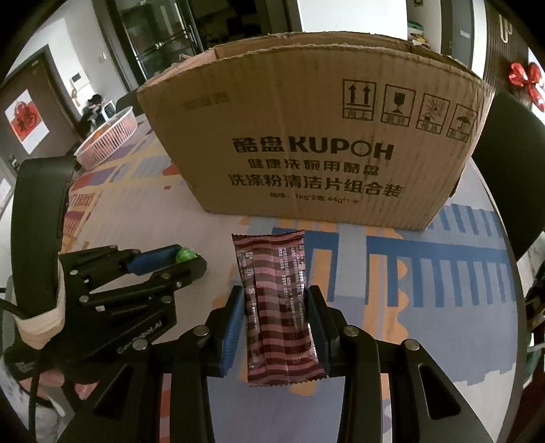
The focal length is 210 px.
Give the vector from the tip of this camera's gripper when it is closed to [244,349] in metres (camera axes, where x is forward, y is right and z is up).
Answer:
(0.013, -0.025, -0.051)

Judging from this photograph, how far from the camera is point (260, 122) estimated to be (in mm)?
111

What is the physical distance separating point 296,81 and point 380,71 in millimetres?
42

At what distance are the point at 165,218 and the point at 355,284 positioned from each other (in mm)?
222

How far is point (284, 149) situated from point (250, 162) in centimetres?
2.9

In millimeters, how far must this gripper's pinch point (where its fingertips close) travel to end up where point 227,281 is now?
63

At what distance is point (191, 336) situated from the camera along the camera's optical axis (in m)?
0.069

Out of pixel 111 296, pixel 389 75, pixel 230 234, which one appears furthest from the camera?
pixel 230 234

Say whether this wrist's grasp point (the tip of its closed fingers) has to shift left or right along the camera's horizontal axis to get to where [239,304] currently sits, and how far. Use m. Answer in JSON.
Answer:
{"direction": "left", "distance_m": 0.019}

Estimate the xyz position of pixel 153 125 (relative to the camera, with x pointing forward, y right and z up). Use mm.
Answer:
(121, -91, 81)

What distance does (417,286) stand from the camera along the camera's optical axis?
5.58 inches

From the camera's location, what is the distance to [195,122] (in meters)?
0.117

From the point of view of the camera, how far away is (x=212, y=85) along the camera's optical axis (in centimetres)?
9.1

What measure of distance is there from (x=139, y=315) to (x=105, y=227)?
0.864ft

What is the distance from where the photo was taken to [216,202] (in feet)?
0.651

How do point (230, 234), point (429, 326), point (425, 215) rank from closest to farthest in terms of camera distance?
point (429, 326), point (425, 215), point (230, 234)

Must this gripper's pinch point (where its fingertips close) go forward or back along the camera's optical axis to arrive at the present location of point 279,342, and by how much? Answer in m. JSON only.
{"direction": "back", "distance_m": 0.028}

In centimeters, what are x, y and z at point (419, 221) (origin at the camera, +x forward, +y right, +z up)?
(15.3, 12.6, 1.1)

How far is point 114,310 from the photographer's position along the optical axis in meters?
0.083

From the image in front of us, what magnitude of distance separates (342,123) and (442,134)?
0.061 metres

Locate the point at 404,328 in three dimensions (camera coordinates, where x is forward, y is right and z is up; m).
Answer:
(0.127, 0.098, -0.072)

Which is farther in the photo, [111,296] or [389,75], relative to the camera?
[111,296]

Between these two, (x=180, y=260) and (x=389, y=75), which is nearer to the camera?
(x=389, y=75)

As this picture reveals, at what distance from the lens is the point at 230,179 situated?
16.3 centimetres

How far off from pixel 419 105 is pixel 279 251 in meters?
0.114

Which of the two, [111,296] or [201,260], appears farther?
[201,260]

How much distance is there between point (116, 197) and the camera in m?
0.294
